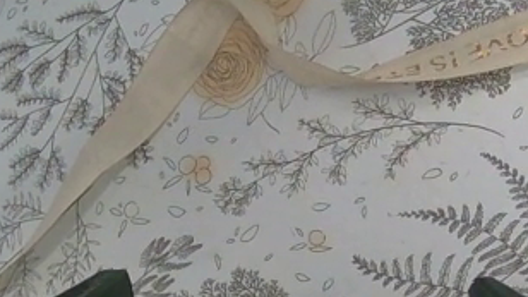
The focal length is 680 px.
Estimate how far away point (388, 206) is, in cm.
29.6
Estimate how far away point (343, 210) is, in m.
0.30
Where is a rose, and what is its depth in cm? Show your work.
Location: (232, 79)
Endpoints: (216, 102), (256, 36)
Size in the image = √((256 - 216)² + (102 - 36)²) = 77 px
Actual size ≈ 3.6 cm
Depth = focal length × actual size / size in the image = 680 × 3.6 / 77 = 31.8 cm
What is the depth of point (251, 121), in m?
0.31
